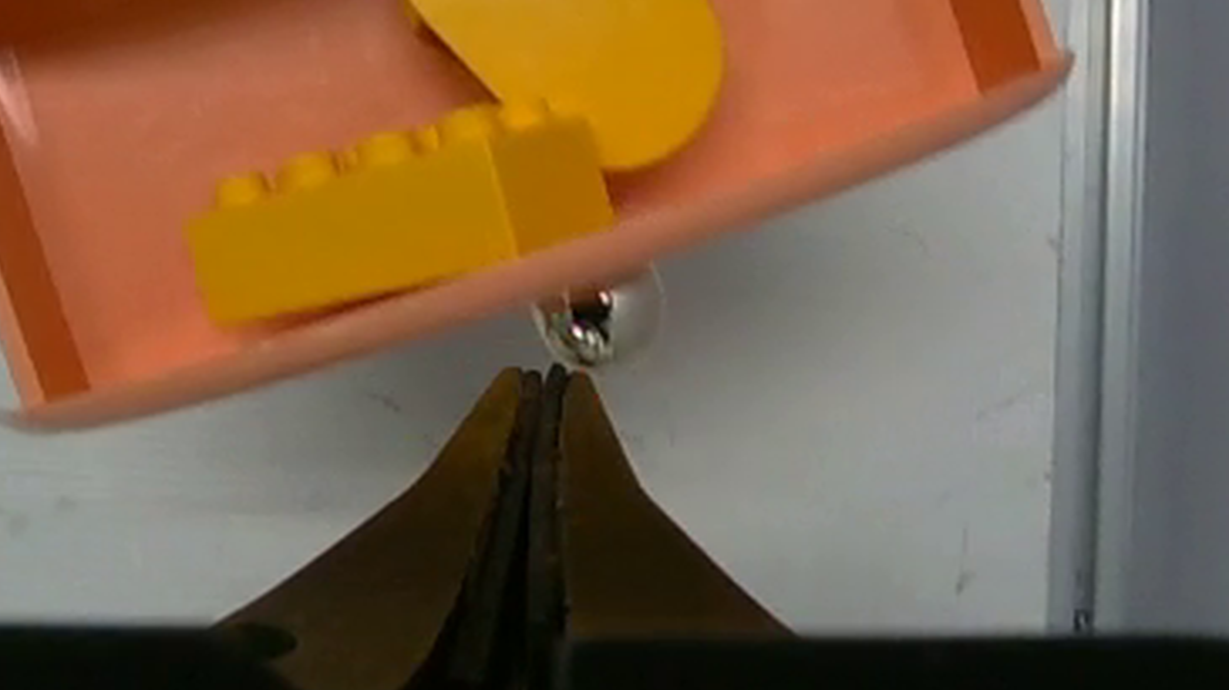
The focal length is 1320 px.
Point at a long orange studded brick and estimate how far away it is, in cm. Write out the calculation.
Position in the image: (399, 217)
Edge pixels: (195, 270), (596, 154)
Apparent span = √((596 - 195)² + (270 - 154)²) = 417 px
Actual span ≈ 6.9 cm
Depth = focal length × actual span / apparent span = 1320 × 6.9 / 417 = 21.8 cm
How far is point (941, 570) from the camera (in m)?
0.452
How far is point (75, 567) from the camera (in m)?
0.415
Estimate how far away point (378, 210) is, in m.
0.202
